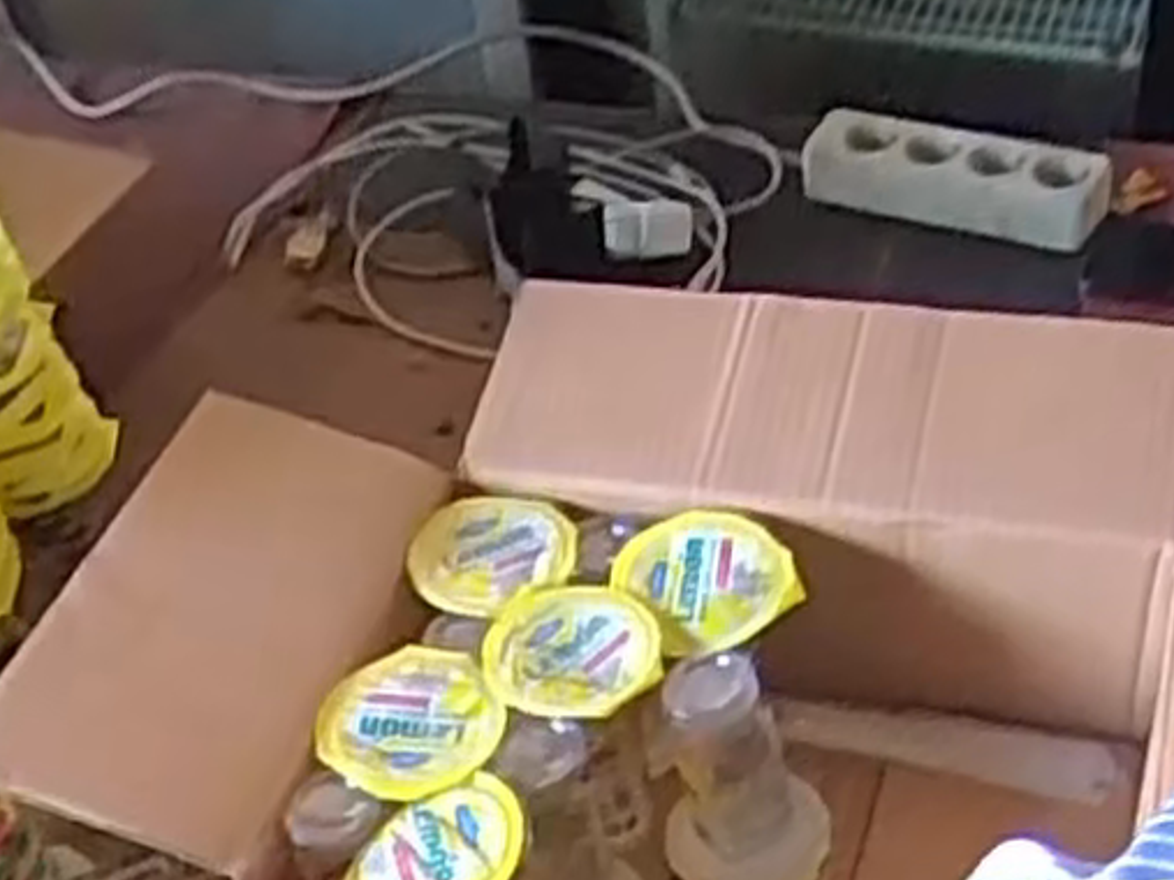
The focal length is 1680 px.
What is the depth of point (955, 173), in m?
1.100
